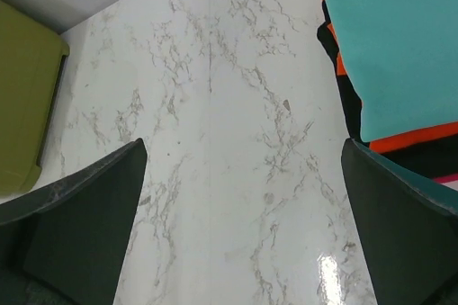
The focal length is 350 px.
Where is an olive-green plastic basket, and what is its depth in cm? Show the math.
Pixel: (11, 72)
Endpoints: (14, 9), (14, 192)
Size in pixels = 192 - 9 = 183 px
True size ~ 33.3 cm
Depth = focal length * true size / size in pixels = 350 * 33.3 / 183 = 63.7 cm
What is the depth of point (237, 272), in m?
0.370
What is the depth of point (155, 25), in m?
0.600
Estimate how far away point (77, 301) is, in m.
0.091
